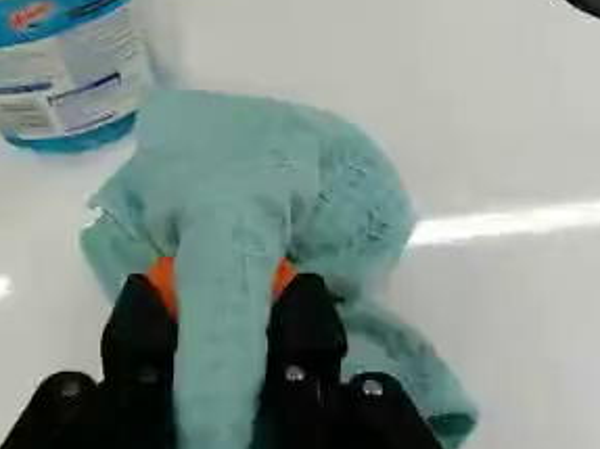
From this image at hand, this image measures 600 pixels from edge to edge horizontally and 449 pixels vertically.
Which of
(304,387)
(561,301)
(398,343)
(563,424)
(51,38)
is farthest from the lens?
(561,301)

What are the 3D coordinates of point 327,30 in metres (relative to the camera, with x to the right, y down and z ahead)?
(0.019, -0.142, 0.359)

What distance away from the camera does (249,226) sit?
132 millimetres

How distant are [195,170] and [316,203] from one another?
0.135ft

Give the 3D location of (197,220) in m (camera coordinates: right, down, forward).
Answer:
(-0.028, -0.001, 0.132)

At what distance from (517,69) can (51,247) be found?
0.317 meters

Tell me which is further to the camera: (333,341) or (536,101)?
(536,101)

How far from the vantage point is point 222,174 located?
0.471 feet

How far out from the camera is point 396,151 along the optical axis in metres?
0.316

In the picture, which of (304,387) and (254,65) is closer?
(304,387)

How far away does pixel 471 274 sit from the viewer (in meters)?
0.285

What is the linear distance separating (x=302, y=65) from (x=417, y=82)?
7.7 cm

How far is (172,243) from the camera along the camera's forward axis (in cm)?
14.1

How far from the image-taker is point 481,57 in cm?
35.3

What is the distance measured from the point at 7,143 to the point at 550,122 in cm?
34.5

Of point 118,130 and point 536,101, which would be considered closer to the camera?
point 118,130

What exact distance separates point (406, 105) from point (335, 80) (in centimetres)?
4.9

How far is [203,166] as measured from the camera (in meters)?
0.146

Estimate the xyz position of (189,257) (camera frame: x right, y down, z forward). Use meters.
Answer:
(-0.029, 0.008, 0.127)

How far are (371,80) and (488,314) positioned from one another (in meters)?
0.162

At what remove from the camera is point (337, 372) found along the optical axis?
0.134m

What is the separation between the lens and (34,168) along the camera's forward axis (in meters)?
0.292

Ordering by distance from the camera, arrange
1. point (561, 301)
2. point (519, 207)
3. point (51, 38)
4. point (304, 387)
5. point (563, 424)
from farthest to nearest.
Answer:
1. point (519, 207)
2. point (561, 301)
3. point (563, 424)
4. point (51, 38)
5. point (304, 387)
